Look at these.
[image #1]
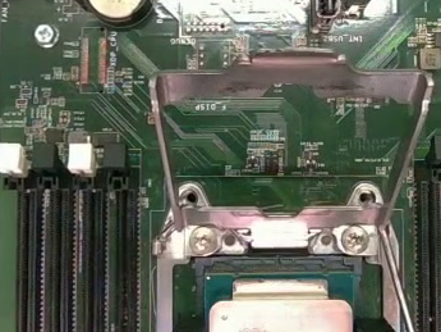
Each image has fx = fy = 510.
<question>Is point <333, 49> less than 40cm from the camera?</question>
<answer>Yes</answer>
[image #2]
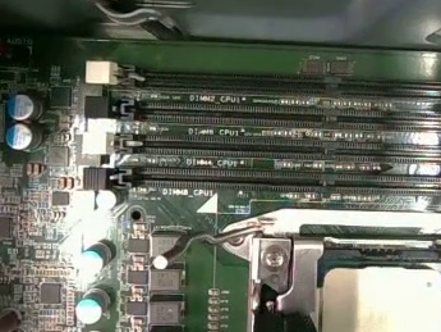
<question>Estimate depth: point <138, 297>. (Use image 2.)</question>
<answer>16.9cm</answer>
